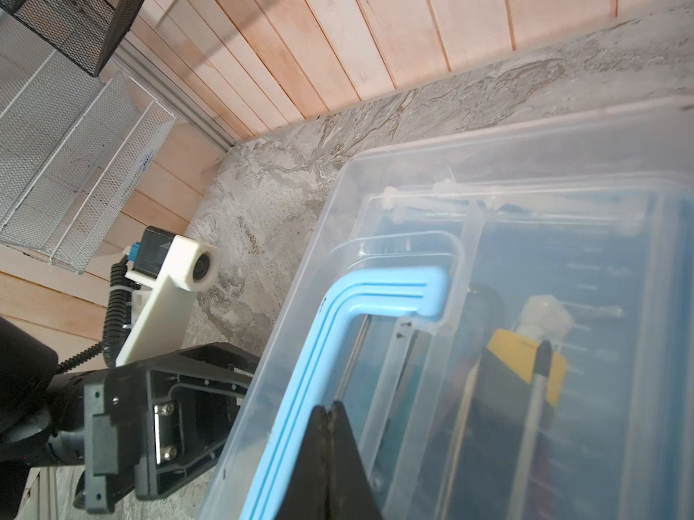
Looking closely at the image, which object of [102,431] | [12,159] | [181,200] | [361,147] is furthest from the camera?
[181,200]

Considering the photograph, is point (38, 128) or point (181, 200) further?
point (181, 200)

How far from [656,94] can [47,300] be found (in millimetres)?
869

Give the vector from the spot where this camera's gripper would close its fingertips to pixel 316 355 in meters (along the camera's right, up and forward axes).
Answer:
(-0.004, 0.012, 0.026)

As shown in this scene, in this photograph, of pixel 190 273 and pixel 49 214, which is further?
pixel 49 214

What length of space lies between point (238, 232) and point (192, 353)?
0.316m

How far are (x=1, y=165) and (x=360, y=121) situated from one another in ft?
1.951

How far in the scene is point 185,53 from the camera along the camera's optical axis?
52.1 cm

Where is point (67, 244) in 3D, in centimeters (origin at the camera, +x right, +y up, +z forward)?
(-46.5, 2.4, 44.5)

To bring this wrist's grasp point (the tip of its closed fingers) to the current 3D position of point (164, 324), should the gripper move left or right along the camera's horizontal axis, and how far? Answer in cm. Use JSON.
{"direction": "left", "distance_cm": 11.0}

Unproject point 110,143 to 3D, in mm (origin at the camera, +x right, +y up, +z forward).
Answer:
(-469, 217, 535)

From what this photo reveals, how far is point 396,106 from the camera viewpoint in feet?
1.208

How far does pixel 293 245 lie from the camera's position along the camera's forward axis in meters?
0.372

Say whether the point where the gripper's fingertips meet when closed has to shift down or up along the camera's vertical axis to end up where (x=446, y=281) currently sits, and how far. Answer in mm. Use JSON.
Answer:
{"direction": "up", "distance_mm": 42}

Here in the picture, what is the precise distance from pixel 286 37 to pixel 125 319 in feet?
1.385

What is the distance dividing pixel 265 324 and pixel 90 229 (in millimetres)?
398

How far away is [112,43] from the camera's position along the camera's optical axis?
37.8cm

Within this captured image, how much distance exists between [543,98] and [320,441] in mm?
304

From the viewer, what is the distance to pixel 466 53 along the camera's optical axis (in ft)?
1.140

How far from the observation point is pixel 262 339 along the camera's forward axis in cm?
33.0

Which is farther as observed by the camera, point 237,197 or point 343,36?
point 237,197

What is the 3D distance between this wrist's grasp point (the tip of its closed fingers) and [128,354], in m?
0.135

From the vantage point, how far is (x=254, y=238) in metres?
0.437

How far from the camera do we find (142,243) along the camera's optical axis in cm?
17.9

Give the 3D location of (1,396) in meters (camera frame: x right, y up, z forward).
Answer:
(-0.193, -0.072, 0.147)

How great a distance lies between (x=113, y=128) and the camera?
534 mm

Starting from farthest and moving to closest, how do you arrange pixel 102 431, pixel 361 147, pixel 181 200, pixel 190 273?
1. pixel 181 200
2. pixel 361 147
3. pixel 190 273
4. pixel 102 431
